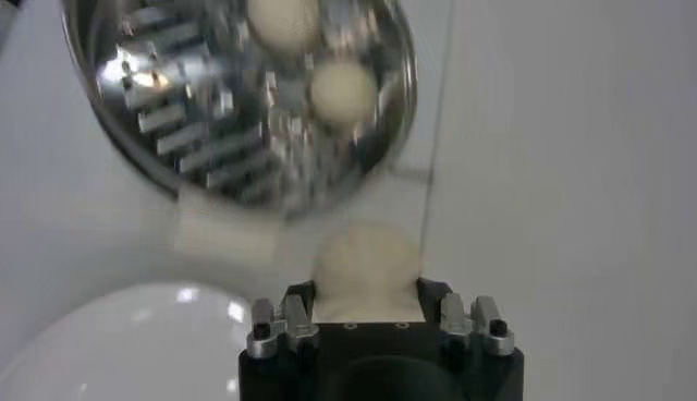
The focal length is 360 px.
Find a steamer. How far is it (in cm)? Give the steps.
Location: (229, 99)
Edge pixels: (94, 110), (416, 110)
Span in pixels = 416 − 94 = 322 px
True span ≈ 28.7 cm
Distance = focal length × true span ÷ span in pixels = 360 × 28.7 ÷ 322 = 32.1 cm
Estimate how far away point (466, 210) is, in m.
0.65
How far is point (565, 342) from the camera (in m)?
0.70
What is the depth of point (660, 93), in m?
0.95
